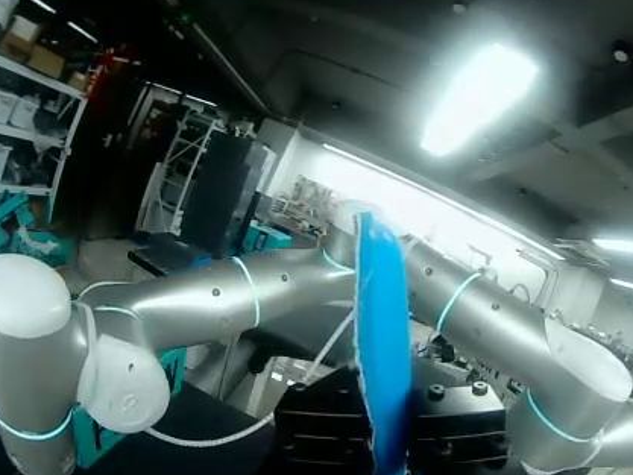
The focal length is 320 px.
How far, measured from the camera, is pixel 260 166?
1.866m

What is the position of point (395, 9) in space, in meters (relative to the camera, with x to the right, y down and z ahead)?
(0.503, -1.811, 2.023)

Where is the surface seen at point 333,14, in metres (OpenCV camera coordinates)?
(0.020, -1.944, 2.330)

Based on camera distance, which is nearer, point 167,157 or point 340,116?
point 167,157

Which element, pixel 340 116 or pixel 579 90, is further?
pixel 340 116

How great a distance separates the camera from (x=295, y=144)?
5839mm

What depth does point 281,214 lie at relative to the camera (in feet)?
19.440

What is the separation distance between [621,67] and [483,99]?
41.38 inches

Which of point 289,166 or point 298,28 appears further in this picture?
point 289,166

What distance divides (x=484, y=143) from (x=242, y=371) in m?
3.787

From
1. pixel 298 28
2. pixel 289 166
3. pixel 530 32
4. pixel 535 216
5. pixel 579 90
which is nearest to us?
pixel 530 32

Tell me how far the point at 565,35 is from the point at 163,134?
4234 millimetres

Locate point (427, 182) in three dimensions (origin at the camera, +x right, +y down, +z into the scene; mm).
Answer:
(1802, -912, 5003)

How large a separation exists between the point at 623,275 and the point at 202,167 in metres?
5.869

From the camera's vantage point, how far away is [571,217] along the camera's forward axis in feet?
12.989

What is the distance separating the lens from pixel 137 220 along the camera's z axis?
11.853 feet

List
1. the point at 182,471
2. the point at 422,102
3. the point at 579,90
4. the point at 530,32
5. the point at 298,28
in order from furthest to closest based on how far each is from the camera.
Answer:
the point at 422,102
the point at 298,28
the point at 579,90
the point at 530,32
the point at 182,471

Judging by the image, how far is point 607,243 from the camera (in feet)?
8.262

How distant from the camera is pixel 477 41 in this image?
189.1 centimetres

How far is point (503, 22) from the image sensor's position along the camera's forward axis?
5.053 feet

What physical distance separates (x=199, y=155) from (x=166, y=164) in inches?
19.29

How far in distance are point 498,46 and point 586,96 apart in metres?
1.272

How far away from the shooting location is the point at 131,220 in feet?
11.926
